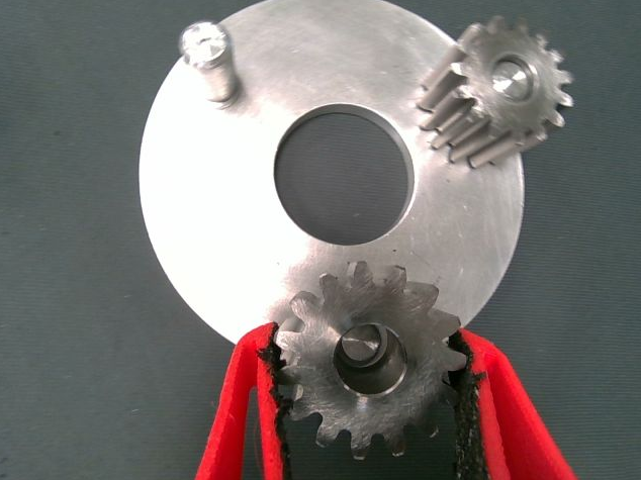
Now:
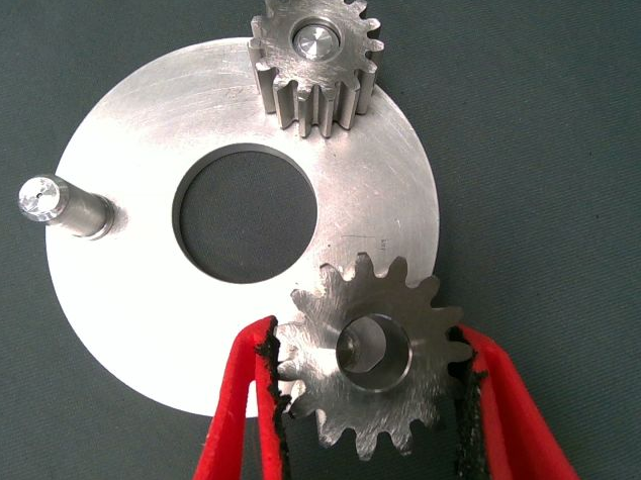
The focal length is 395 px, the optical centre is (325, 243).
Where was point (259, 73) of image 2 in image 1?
[449, 72]
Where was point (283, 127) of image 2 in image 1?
[423, 128]
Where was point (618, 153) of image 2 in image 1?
out of view
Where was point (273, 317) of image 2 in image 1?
on the gripper
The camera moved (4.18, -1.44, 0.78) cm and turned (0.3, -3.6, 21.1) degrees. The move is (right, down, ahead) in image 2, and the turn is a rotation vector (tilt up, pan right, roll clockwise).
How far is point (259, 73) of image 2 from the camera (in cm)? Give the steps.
Same point in image 1: (449, 72)
Lens distortion: small
Corrected for the turn = (449, 72) rotated by (-0.3, 3.6, -21.1) degrees = (405, 33)
Parallax in x = 405 - 259 = 146 px
Pixels from centre = 405 - 325 = 80 px
Depth = (focal length × move right - pixels from centre × move ahead) / parallax = (395 × 4.18 - 80 × 0.78) / 146 = (1651.1 - 62.4) / 146 = 1588.7 / 146 = 10.9 cm
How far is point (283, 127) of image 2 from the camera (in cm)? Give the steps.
Same point in image 1: (423, 128)
Lens distortion: small
Corrected for the turn = (423, 128) rotated by (-0.3, 3.6, -21.1) degrees = (400, 96)
Parallax in x = 400 - 283 = 117 px
Pixels from centre = 400 - 325 = 75 px
Depth = (focal length × move right - pixels from centre × move ahead) / parallax = (395 × 4.18 - 75 × 0.78) / 117 = (1651.1 - 58.5) / 117 = 1592.6 / 117 = 13.6 cm
